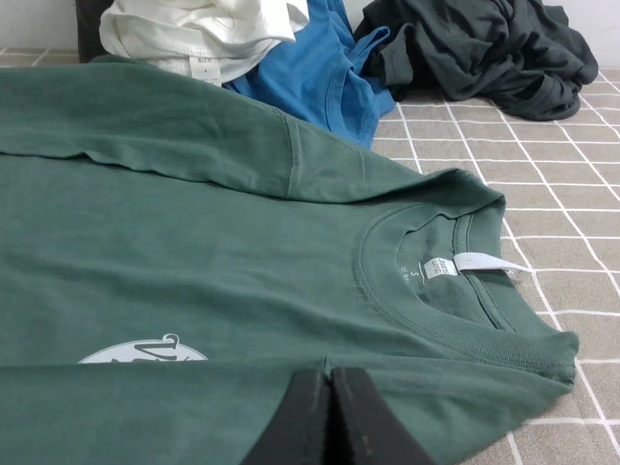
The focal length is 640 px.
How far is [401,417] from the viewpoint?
307 millimetres

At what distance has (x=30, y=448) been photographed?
0.949ft

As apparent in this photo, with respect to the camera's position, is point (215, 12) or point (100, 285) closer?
point (100, 285)

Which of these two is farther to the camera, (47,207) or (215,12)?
(215,12)

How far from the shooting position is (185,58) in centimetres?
55.0

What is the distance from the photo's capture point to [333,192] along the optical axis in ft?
1.634

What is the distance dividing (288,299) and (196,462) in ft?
0.402

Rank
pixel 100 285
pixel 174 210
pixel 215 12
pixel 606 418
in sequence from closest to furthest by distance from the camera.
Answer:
1. pixel 606 418
2. pixel 100 285
3. pixel 174 210
4. pixel 215 12

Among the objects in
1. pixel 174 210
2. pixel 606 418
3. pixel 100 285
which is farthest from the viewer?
pixel 174 210

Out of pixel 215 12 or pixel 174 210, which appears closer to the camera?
pixel 174 210

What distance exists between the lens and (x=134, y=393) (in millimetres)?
318

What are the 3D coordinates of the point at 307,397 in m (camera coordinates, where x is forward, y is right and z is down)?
(0.100, 0.000, 0.026)

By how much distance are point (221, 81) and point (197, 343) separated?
0.282m

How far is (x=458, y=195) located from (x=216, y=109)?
0.665ft

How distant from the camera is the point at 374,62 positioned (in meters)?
0.631

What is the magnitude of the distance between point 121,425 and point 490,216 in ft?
0.980

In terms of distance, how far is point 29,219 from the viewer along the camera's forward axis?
44.6 cm

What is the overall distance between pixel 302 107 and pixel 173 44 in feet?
0.397

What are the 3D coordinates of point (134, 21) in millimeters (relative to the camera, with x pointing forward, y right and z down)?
(559, -151, -182)

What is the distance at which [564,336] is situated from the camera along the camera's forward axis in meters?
0.364

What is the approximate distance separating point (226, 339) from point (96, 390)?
73 mm

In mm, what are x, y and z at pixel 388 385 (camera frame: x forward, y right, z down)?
(323, 40, 78)

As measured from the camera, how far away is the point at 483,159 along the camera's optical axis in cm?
56.8
